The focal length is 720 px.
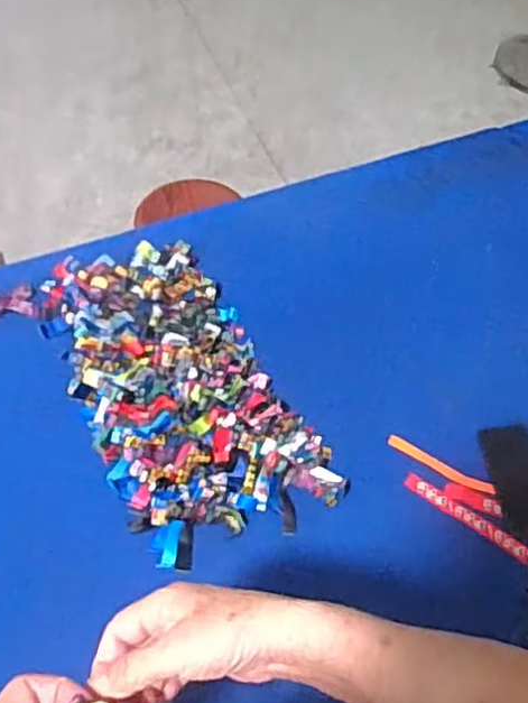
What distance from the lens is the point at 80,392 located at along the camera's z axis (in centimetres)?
106.8

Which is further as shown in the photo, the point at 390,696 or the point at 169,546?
the point at 169,546

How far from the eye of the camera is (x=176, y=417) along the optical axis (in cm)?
102.6

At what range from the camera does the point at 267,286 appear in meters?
1.205

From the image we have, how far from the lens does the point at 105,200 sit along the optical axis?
2.407 m

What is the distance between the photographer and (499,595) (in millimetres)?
877

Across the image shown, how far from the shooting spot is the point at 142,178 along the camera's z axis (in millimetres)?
2529

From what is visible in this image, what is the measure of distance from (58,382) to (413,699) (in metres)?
0.771

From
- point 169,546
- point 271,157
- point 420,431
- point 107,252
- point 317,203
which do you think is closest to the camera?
point 169,546

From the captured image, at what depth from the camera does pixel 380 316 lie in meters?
1.169

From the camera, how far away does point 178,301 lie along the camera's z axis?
1139 millimetres

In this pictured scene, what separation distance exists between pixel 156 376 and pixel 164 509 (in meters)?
0.208

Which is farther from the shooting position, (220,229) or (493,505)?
(220,229)

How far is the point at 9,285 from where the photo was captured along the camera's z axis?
121.5 cm

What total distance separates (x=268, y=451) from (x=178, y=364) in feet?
0.647

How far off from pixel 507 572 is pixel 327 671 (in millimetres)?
516

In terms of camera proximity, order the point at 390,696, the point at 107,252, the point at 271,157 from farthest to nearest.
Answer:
the point at 271,157 > the point at 107,252 > the point at 390,696

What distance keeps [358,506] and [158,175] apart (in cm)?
184.3

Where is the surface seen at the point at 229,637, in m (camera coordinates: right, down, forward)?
(-0.019, 0.178, 0.455)

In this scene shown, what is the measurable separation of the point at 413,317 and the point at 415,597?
462mm

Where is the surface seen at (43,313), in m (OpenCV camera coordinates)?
(-0.321, -0.055, 1.175)

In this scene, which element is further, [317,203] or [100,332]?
[317,203]

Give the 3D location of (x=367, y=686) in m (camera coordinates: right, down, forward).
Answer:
(0.066, 0.210, 0.441)
